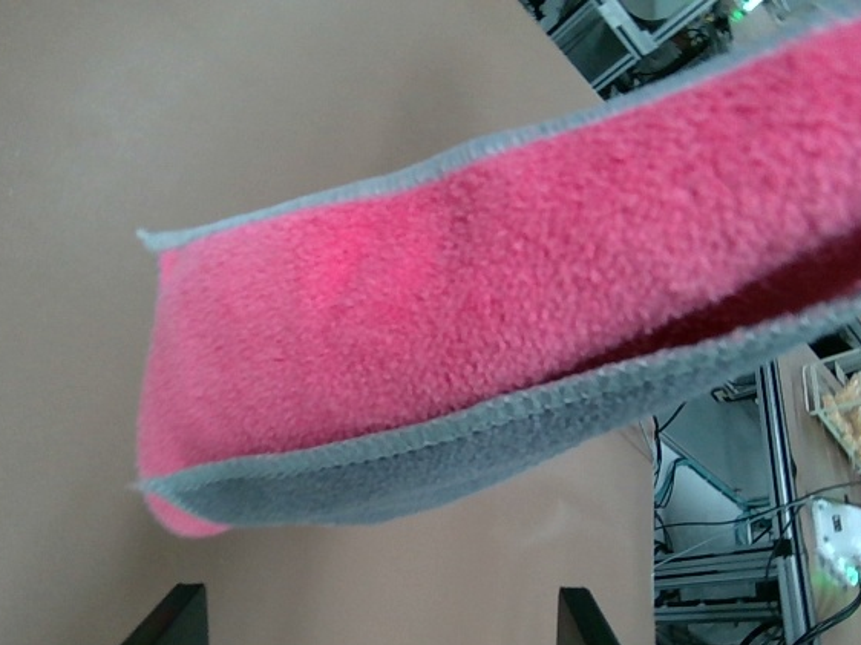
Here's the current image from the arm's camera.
What distance lies between the towel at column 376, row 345 and the tips of the gripper? Approx. 3.1 in.
